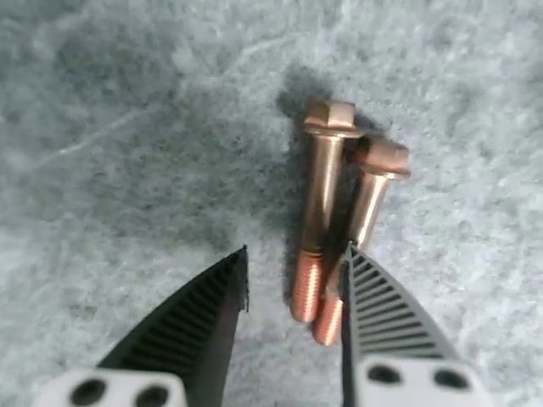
Say how much deeper the point at (488, 376) sits than the point at (517, 157). (in centimetres)
Around 2.2 centimeters.

Measure the straight-line distance from the point at (355, 131) to the point at (488, 376). (in centimetres)
Around 11.3 centimeters.

Depth of the point at (355, 131) from the viewer? (in centimetres)
Around 11.2 centimeters.

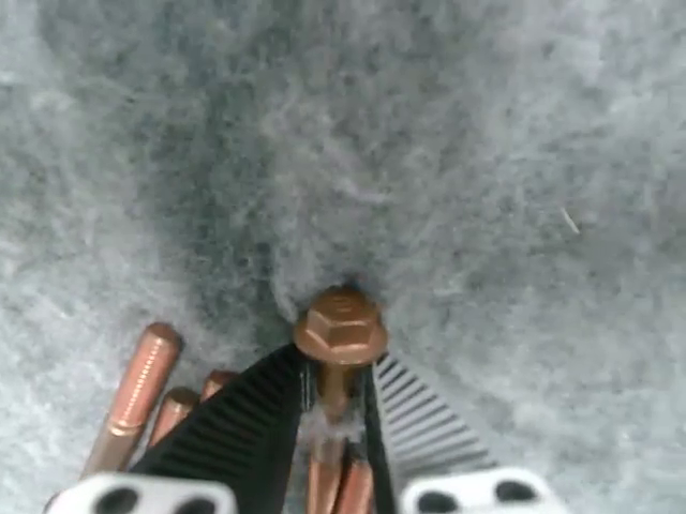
Say how much deeper the point at (375, 256) sits than the point at (235, 493). (in centimetres)
Around 2.3 centimeters.

Measure the straight-line distance from the point at (339, 123) to the point at (235, 493). (in centimetres)
Around 6.8 centimeters.

Depth of the point at (391, 419) from the viewer? (in centimetres)
Around 9.4 centimeters.

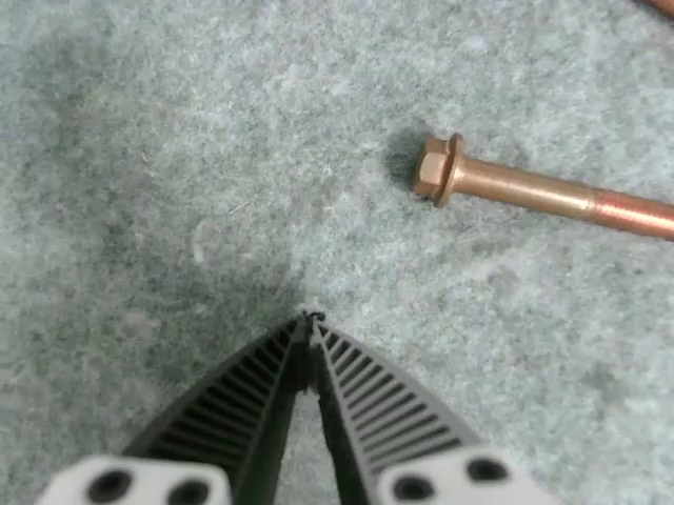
Say how much deeper the point at (613, 139) sits than the point at (209, 399). (in centimetres)
Around 4.1 centimeters.

Measure the straight-line distance from the point at (323, 76) to the point at (36, 88). (in centimetres)
Around 9.5 centimeters.

Depth of the point at (323, 76) from the viewer? (in centimetres)
Around 14.5 centimeters.

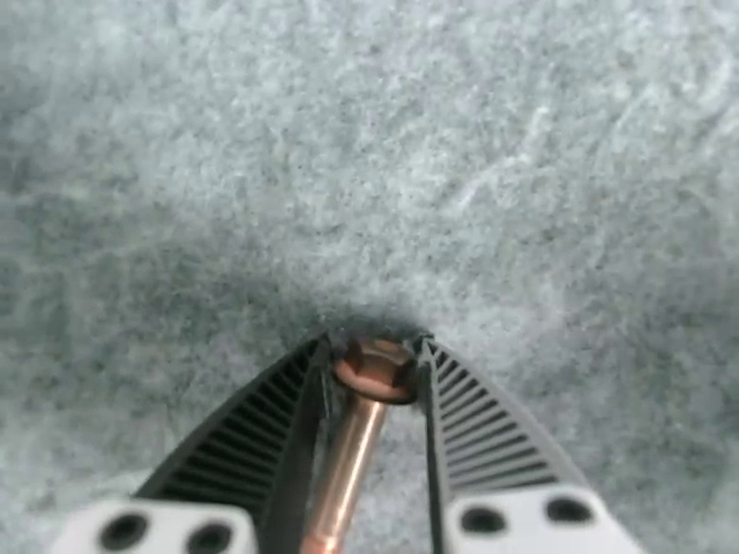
Measure the straight-line distance from the point at (103, 118) to the point at (40, 202). (in centimetres)
Around 2.4 centimeters.

Depth of the point at (103, 118) from the viewer? (in centimetres)
Around 11.5 centimeters.

